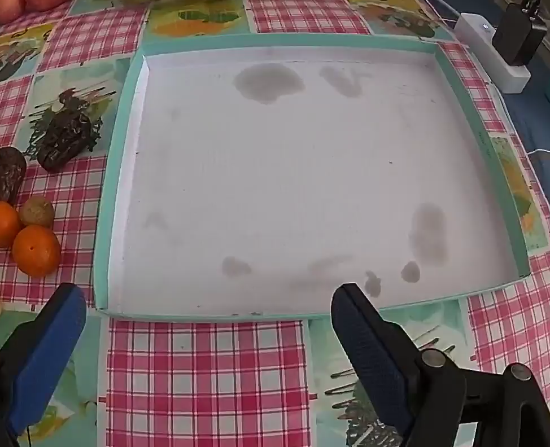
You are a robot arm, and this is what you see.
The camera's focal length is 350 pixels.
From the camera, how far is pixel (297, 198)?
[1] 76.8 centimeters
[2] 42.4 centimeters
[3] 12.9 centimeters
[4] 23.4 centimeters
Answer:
[4] 23.4 centimeters
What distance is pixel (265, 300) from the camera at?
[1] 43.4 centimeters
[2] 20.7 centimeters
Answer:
[2] 20.7 centimeters
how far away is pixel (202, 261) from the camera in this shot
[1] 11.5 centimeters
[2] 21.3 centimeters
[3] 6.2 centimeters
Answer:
[2] 21.3 centimeters
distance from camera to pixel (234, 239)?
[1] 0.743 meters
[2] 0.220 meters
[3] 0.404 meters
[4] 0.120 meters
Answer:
[2] 0.220 meters
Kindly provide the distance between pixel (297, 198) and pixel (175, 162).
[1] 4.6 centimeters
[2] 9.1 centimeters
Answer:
[2] 9.1 centimeters
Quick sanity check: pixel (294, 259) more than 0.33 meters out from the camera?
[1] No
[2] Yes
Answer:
[1] No
